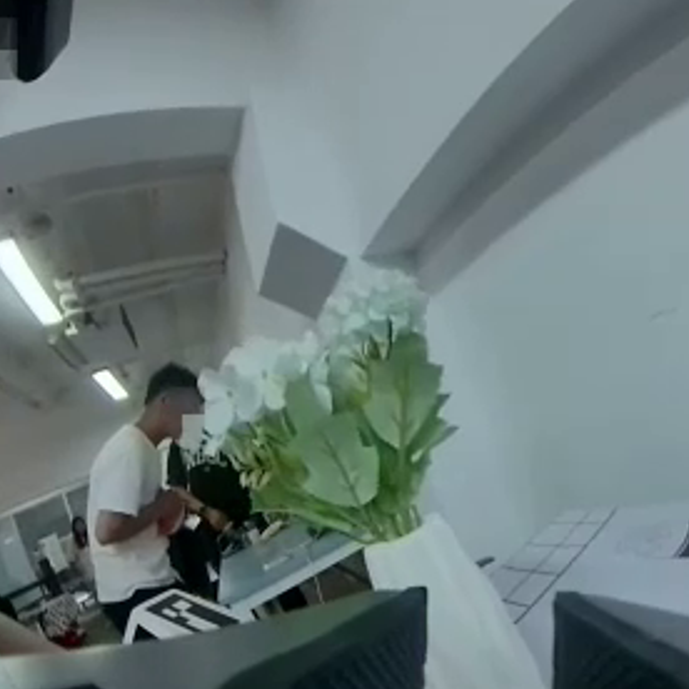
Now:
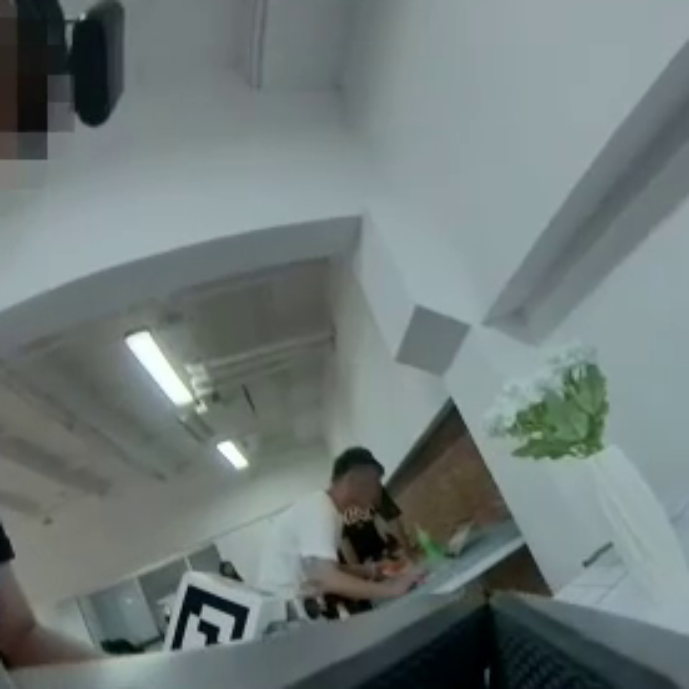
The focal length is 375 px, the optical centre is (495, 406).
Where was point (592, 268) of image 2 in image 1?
[509, 204]
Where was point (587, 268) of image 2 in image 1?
[502, 203]
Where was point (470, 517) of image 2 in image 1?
hidden
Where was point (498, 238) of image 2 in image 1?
[391, 146]
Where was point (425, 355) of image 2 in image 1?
[294, 290]
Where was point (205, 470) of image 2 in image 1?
[82, 401]
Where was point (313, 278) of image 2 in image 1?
[207, 187]
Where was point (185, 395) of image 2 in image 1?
[54, 314]
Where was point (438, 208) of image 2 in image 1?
[333, 106]
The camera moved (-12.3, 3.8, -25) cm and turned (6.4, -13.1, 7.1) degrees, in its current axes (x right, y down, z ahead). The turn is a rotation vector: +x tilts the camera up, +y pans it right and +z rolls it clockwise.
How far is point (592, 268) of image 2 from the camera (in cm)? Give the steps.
Match in image 1: (509, 204)
Lens distortion: too large to triangulate
Depth by eye ≈ 100.4 cm
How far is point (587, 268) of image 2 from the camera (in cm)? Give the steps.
Match in image 1: (502, 203)
Lens distortion: too large to triangulate
Depth by eye ≈ 102.0 cm
